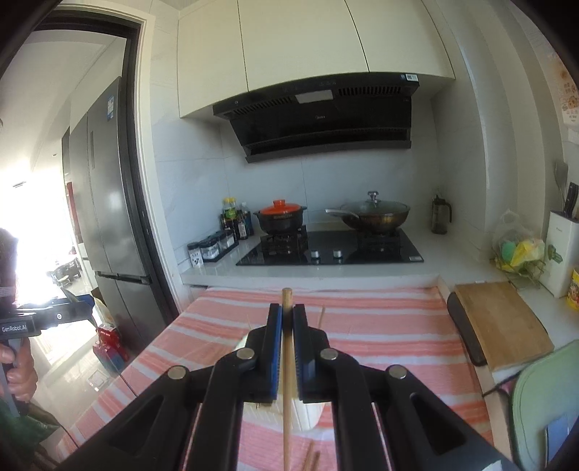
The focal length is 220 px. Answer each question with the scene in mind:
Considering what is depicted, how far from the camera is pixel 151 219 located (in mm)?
776

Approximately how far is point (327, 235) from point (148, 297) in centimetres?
99.3

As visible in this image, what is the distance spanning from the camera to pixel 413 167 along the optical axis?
99.6cm

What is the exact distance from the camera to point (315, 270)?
784mm

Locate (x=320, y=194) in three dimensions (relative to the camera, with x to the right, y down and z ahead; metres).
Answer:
(0.196, -0.312, 1.206)

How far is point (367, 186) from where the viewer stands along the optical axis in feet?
3.660

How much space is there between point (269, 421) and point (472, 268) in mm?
775

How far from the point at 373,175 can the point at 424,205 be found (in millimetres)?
331

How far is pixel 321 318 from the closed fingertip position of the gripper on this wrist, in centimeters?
51.5

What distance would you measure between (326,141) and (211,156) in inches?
25.52

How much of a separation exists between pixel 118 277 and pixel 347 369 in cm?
142.4

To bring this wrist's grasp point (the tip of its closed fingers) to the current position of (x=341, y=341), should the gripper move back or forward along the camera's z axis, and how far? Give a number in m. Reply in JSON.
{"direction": "forward", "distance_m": 0.377}

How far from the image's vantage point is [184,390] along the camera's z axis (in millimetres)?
56

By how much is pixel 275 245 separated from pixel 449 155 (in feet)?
3.184

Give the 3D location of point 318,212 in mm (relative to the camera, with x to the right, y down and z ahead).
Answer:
(189, -218, 1245)

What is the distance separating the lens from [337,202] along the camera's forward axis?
1195 mm

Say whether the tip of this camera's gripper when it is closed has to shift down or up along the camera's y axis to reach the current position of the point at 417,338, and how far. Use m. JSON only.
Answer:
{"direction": "down", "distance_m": 0.181}

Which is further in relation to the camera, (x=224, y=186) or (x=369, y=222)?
(x=224, y=186)

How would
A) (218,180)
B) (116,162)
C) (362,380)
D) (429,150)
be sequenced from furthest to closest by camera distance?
(218,180) → (429,150) → (116,162) → (362,380)

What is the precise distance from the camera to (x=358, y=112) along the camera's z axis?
83.6 centimetres

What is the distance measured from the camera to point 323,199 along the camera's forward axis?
1.212m

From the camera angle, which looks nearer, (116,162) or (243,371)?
(243,371)

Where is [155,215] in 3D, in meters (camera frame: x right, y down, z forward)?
(-0.525, -0.142, 0.783)

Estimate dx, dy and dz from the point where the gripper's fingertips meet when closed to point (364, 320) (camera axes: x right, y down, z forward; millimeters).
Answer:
(214, 156, 434)

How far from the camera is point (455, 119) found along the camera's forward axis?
24.68 inches

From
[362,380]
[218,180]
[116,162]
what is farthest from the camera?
[218,180]

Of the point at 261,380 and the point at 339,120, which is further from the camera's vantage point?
the point at 339,120
